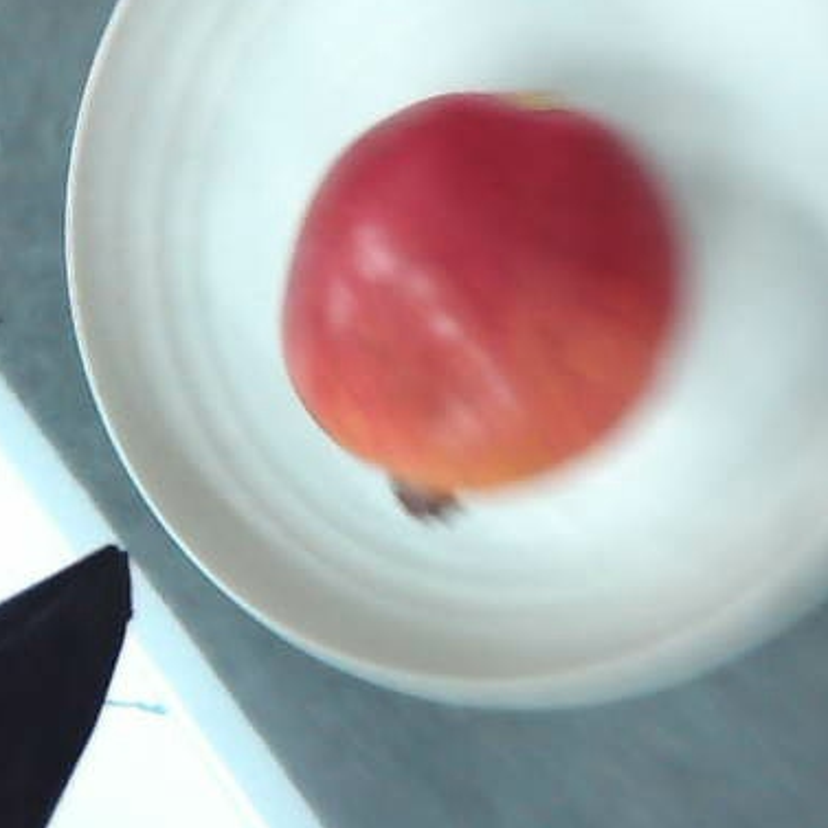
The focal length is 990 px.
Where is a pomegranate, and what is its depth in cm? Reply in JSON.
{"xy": [484, 286], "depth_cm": 15.3}
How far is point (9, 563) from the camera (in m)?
0.287
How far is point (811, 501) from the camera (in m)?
0.204
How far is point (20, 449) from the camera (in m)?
0.281
